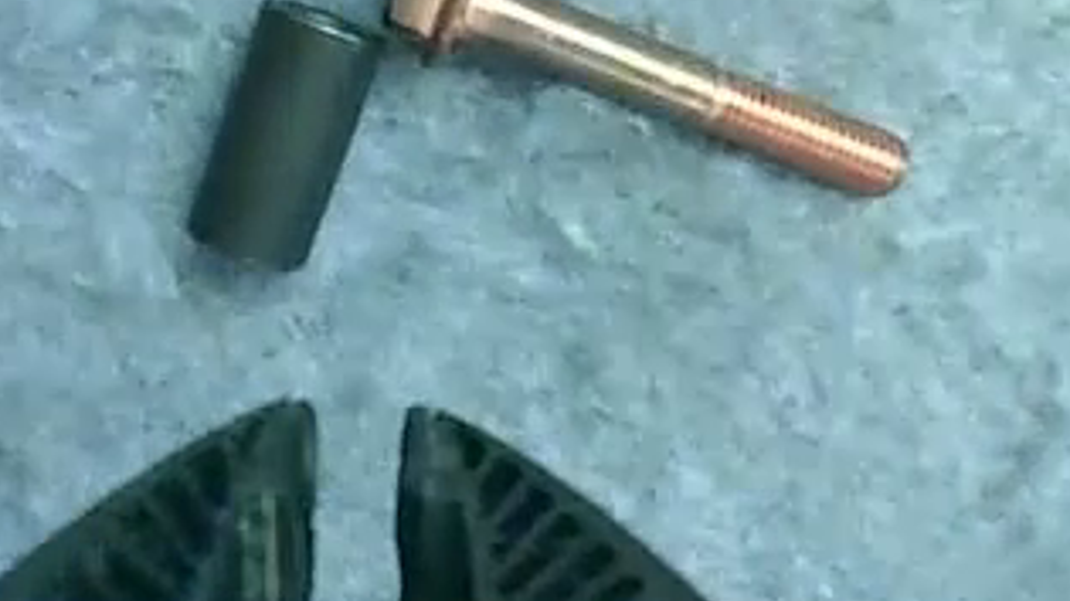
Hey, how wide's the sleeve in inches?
0.7 in.
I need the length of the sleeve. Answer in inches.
1.4 in.
